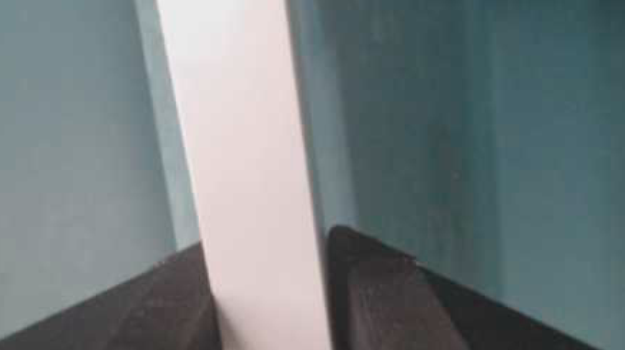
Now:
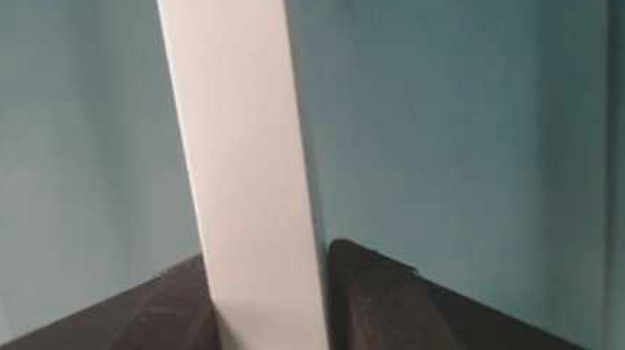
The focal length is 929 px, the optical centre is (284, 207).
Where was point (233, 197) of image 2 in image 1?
moved
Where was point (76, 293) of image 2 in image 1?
out of view
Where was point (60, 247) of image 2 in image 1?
out of view
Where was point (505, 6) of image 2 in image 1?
out of view
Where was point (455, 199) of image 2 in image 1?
out of view
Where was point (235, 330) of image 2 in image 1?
moved
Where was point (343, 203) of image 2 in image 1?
out of view
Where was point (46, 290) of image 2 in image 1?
out of view
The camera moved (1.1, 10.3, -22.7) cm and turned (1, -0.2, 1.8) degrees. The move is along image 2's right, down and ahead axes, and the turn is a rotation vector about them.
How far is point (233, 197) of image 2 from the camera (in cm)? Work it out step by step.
Match in image 1: it moved, so can't triangulate
Depth by eye ≈ 11.3 cm
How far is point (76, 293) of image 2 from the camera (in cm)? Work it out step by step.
Match in image 1: out of view, so can't triangulate
Depth by eye ≈ 51.0 cm
